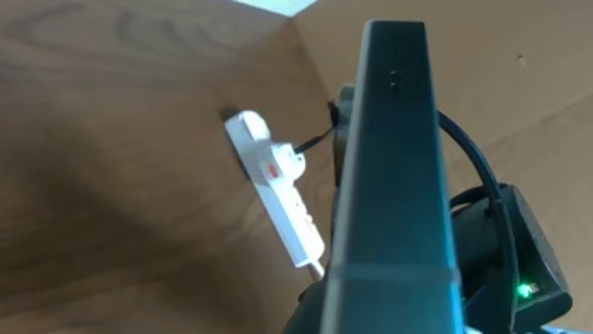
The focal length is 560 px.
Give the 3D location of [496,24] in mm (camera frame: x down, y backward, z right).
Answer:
(-256, -942, 360)

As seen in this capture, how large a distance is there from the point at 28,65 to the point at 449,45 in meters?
0.721

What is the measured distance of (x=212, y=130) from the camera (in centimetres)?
69.1

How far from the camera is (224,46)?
819 millimetres

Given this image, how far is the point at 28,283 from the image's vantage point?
40.7cm

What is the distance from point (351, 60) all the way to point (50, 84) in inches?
26.42

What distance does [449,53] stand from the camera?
988 millimetres

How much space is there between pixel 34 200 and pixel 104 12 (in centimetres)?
25.5

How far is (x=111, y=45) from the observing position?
596 millimetres

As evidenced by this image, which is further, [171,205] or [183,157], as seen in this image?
[183,157]

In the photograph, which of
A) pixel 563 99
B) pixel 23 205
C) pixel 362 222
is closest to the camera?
pixel 362 222

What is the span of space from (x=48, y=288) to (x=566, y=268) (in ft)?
2.815

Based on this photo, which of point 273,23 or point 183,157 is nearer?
point 183,157

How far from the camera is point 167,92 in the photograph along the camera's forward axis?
64.4 cm

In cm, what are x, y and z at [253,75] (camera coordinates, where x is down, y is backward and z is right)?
(-14.0, -85.5, -6.3)

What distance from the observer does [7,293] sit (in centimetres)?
39.2

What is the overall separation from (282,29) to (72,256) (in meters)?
0.700

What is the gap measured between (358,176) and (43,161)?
430 mm

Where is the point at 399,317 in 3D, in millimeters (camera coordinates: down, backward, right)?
(17, -63, 12)

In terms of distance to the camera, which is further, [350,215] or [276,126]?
[276,126]

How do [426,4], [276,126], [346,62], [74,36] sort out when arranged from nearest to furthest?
[74,36] < [276,126] < [426,4] < [346,62]

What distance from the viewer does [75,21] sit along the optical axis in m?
0.566

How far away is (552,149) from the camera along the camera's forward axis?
0.937m
